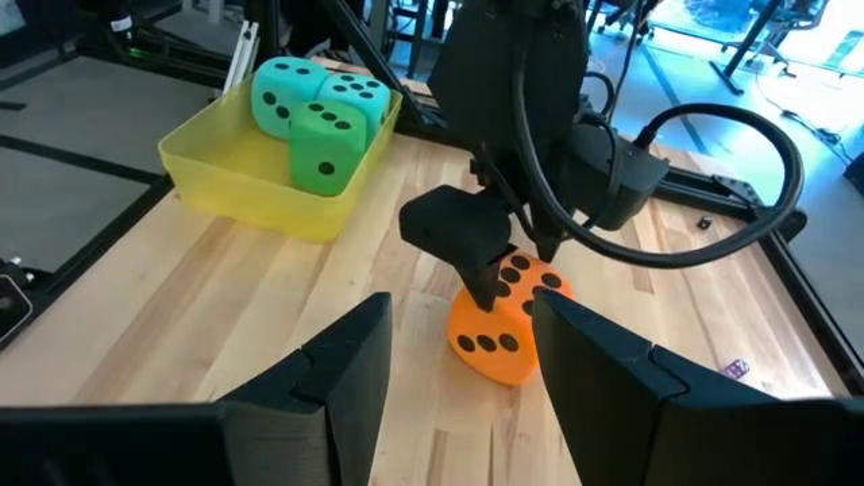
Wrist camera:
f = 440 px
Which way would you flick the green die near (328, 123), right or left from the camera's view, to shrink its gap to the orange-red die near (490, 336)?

right

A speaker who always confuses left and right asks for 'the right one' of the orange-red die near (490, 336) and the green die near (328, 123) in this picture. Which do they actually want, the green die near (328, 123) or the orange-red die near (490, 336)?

the green die

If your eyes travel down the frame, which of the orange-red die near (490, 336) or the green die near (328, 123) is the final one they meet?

the orange-red die

